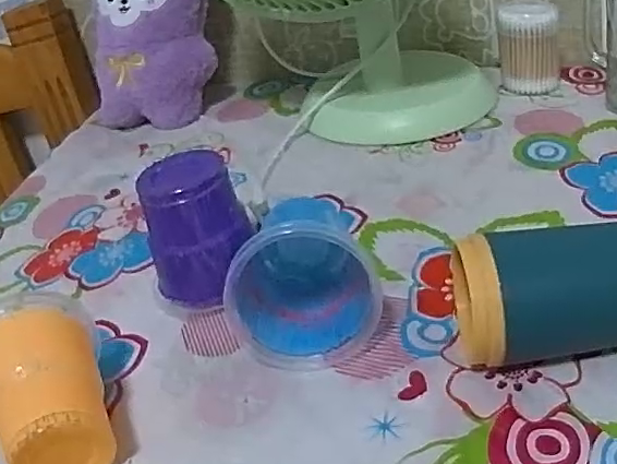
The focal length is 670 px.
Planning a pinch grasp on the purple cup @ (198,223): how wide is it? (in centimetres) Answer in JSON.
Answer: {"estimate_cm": 5.9}
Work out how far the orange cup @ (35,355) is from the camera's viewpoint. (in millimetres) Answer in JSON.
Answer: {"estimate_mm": 298}
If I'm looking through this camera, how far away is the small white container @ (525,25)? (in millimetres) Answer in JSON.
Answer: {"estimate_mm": 520}
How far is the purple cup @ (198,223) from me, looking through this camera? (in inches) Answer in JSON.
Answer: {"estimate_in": 14.3}
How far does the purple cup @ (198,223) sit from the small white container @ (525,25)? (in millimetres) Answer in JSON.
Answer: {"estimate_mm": 352}
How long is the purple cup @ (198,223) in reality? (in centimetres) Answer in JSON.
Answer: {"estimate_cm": 9.2}
